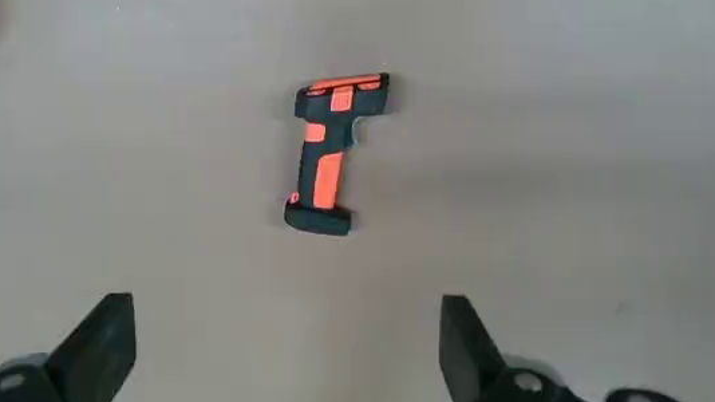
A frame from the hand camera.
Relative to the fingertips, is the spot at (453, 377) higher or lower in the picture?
lower

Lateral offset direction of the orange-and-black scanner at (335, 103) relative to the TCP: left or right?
right

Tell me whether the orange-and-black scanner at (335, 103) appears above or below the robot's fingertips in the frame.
above

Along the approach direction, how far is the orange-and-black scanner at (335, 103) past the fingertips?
0.421 m

